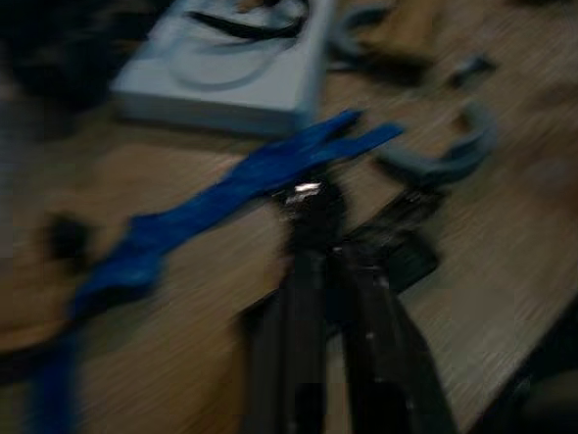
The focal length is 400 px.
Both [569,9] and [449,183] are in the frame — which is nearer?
[449,183]

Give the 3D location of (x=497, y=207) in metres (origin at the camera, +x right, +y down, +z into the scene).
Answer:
(0.095, -0.004, 0.178)

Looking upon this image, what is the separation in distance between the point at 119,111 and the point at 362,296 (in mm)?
201

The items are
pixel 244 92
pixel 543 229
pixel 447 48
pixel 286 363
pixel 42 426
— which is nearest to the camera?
pixel 286 363

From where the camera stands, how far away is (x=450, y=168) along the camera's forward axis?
18.3cm

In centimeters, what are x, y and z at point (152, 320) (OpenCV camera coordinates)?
(-5.3, 4.0, 15.5)

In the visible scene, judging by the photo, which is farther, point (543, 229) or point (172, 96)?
point (172, 96)

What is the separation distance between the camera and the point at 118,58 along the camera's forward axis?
228mm

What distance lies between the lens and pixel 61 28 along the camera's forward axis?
0.213 metres

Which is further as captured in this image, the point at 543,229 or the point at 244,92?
the point at 244,92

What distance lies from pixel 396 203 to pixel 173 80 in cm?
13.4

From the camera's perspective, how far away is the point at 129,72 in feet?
0.714

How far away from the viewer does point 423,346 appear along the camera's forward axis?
0.242ft

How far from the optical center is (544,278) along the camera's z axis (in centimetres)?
15.7

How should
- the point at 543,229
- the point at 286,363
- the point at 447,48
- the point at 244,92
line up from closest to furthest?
1. the point at 286,363
2. the point at 543,229
3. the point at 244,92
4. the point at 447,48

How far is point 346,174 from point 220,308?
0.087 metres

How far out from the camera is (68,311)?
0.476 feet

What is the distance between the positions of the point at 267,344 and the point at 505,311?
11.6 cm

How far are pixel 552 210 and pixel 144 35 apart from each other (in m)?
0.243

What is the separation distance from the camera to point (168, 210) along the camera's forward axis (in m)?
0.184

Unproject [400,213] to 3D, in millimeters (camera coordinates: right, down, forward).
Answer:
(49, -2, 172)

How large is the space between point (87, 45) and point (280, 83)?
108 millimetres

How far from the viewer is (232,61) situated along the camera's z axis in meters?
0.223
